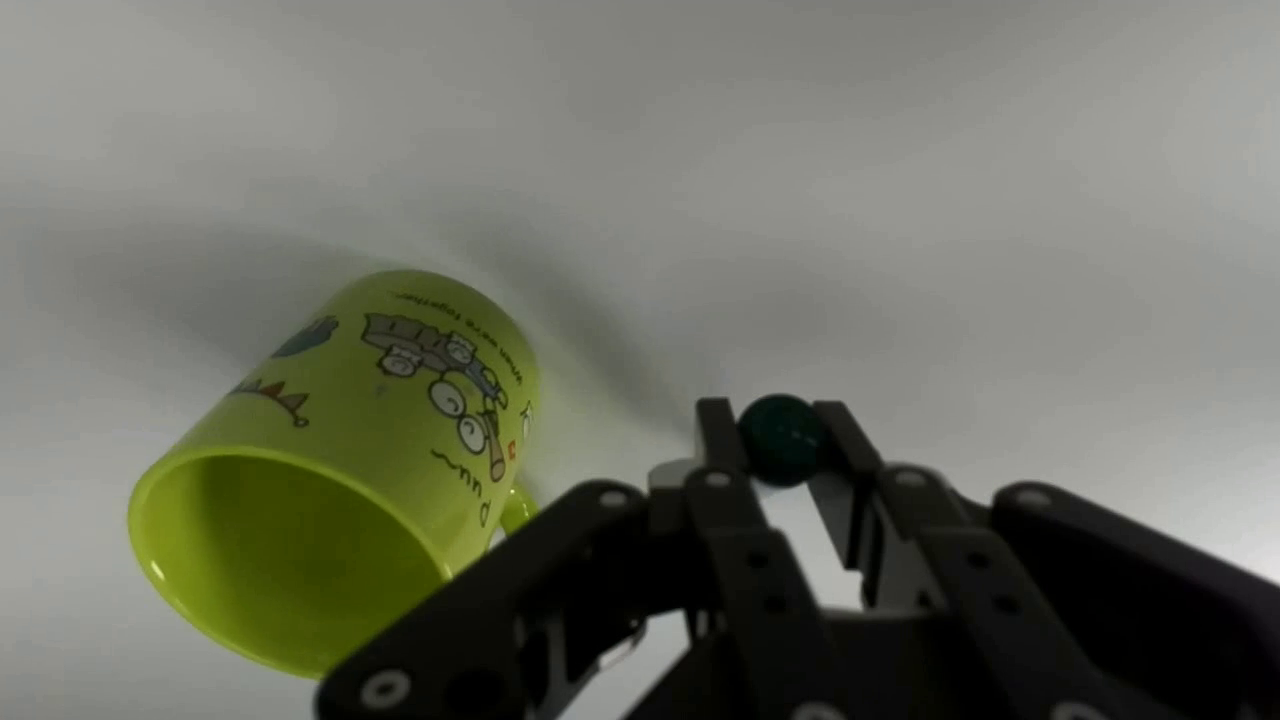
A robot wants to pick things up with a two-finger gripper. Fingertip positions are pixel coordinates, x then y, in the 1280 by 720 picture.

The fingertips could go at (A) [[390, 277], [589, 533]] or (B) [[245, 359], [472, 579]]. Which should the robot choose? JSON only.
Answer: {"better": "B", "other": "slips"}

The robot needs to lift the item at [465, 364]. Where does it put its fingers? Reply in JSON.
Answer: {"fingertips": [[174, 407], [472, 565]]}

